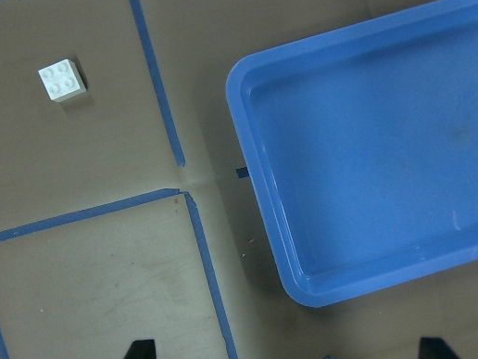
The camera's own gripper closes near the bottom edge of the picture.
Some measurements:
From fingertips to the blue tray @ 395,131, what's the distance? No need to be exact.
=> about 34 centimetres
